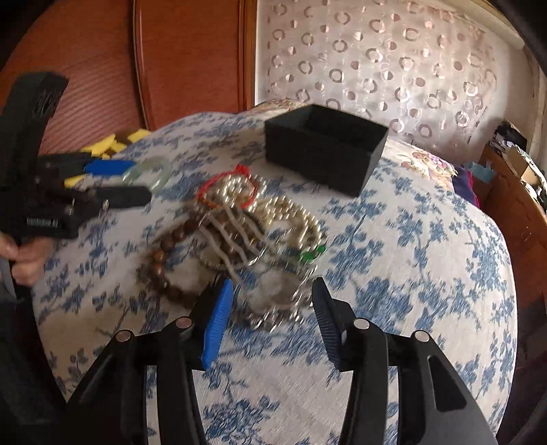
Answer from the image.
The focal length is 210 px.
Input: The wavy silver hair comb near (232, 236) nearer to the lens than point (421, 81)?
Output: Yes
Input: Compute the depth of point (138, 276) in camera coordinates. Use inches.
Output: Depth: 5.9 inches.
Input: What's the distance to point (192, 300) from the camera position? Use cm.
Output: I'd estimate 13.9 centimeters.
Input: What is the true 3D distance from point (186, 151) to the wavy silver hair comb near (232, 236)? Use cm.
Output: Looks like 20.1 centimeters.
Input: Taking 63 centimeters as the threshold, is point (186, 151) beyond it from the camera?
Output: No
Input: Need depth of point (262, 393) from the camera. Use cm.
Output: I'd say 9.9 centimeters.
